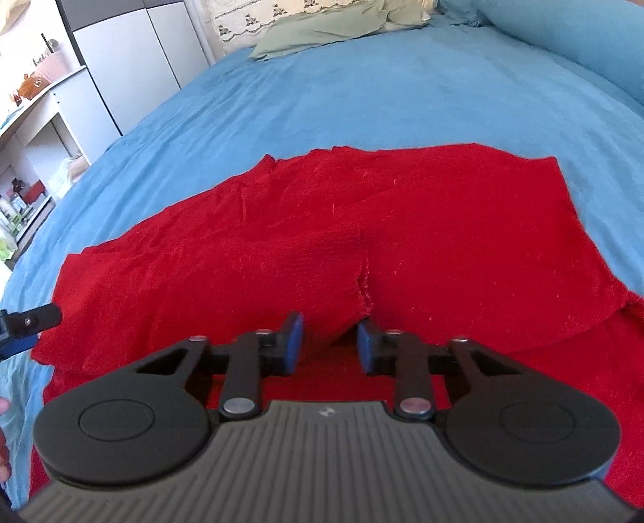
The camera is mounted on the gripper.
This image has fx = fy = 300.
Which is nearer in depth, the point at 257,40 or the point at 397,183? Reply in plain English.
Comparing the point at 257,40 and the point at 397,183, the smaller distance from the camera belongs to the point at 397,183.
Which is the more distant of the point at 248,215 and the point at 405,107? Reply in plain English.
Comparing the point at 405,107 and the point at 248,215, the more distant object is the point at 405,107.
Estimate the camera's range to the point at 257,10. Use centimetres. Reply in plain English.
The range from the camera to the point at 257,10 is 102.7 centimeters.
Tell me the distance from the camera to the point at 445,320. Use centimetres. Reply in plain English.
Seen from the camera, the point at 445,320 lies at a depth of 13.6 centimeters.
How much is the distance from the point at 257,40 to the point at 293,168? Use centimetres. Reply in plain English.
As the crow flies, the point at 257,40 to the point at 293,168 is 130.8 centimeters.
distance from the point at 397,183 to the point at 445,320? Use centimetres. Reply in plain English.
The actual distance between the point at 397,183 and the point at 445,320 is close to 11.4 centimeters.
